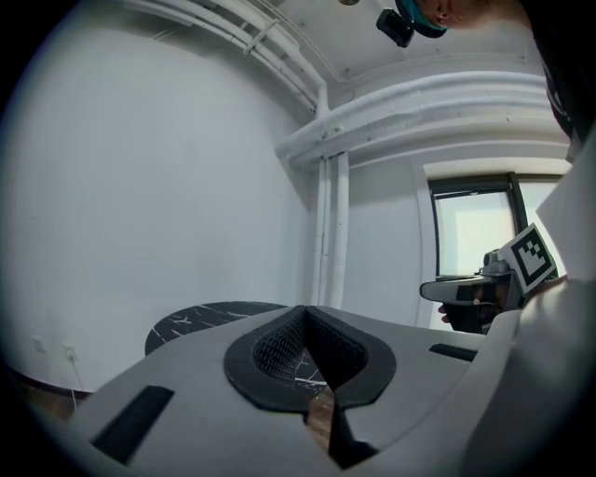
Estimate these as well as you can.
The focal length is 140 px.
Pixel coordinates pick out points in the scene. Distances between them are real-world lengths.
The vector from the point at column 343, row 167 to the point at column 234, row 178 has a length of 84.3 centimetres.
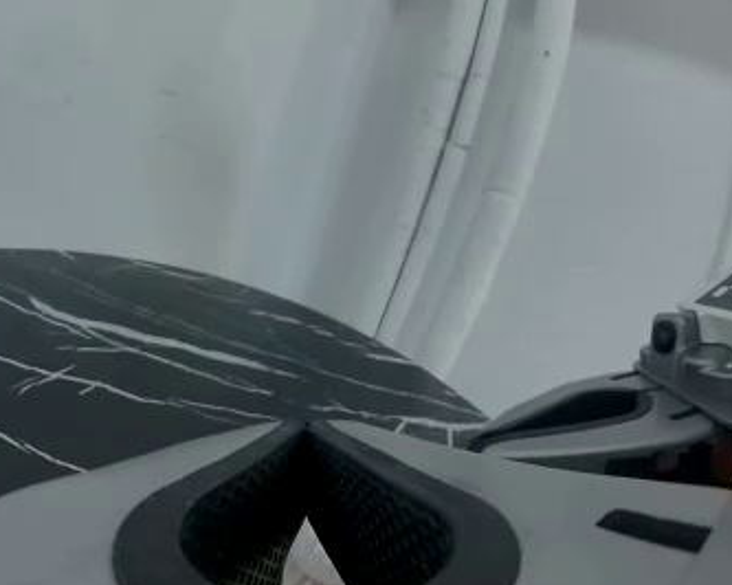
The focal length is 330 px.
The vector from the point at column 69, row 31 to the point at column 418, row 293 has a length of 77.6 centimetres.
